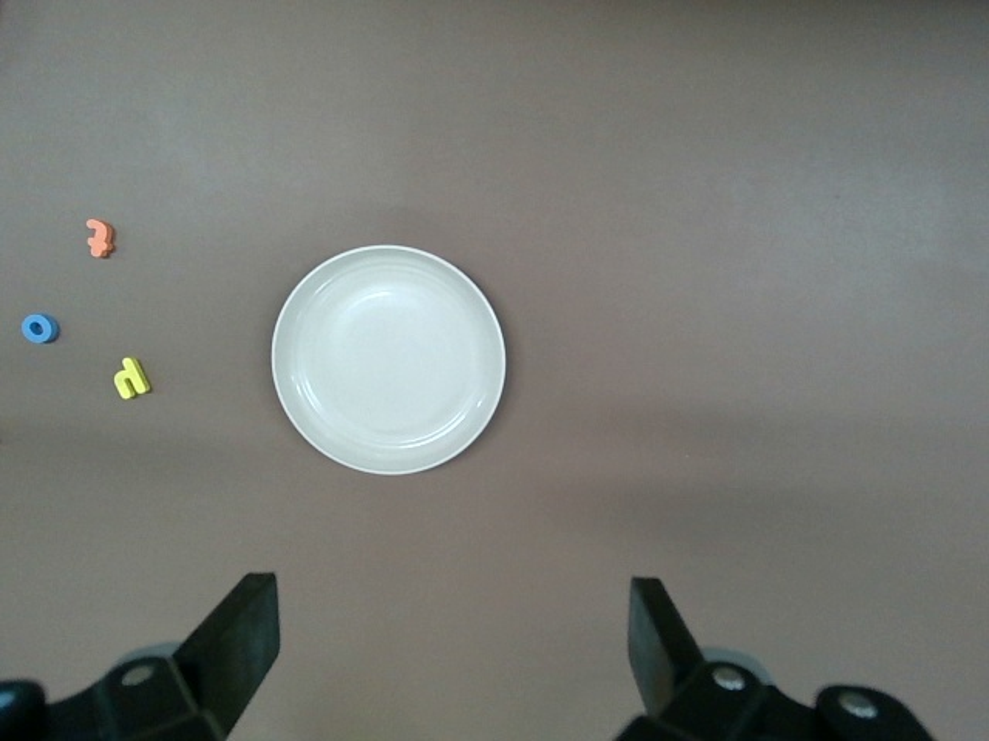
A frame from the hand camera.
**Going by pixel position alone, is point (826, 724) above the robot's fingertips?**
no

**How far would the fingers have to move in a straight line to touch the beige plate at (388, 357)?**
about 0.382 m

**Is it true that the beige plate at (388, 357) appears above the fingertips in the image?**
yes

